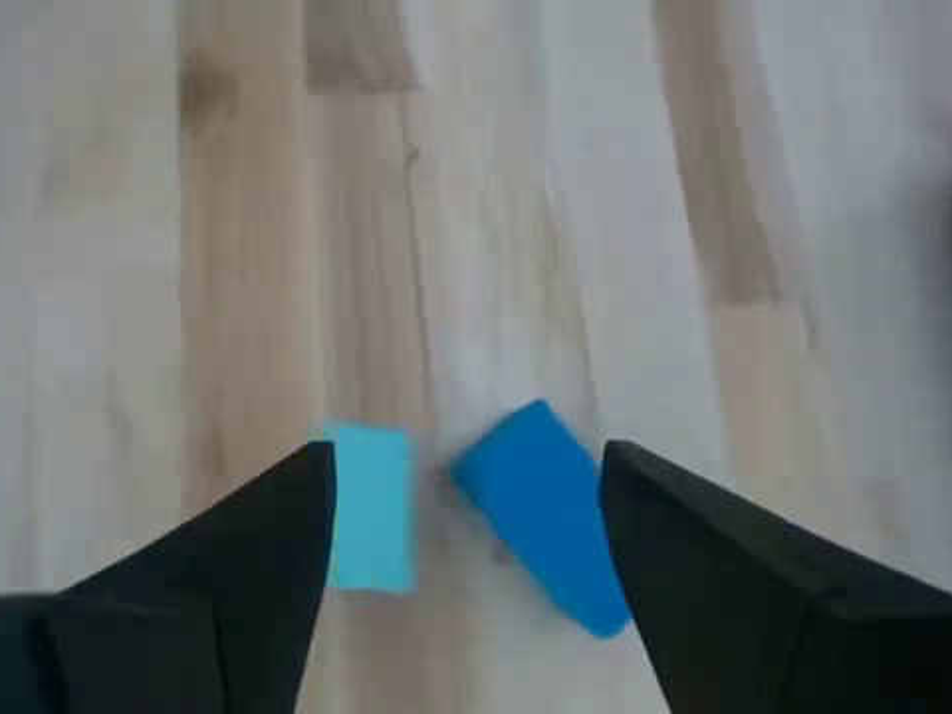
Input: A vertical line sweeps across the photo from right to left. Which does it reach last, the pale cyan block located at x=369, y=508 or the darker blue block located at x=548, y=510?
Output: the pale cyan block
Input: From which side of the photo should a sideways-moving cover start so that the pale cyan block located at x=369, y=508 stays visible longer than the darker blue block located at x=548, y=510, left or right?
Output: right
